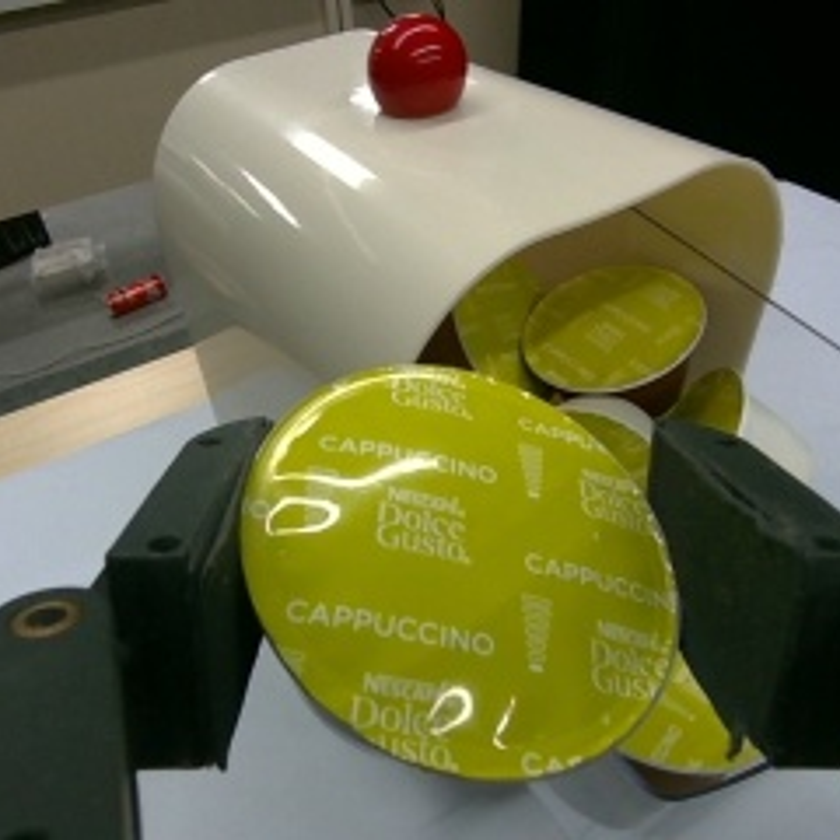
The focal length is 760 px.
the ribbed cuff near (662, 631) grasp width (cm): Can't see any ribbed cuff
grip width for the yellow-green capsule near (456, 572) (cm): 5.2
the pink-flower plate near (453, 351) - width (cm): Pink-flower plate not visible
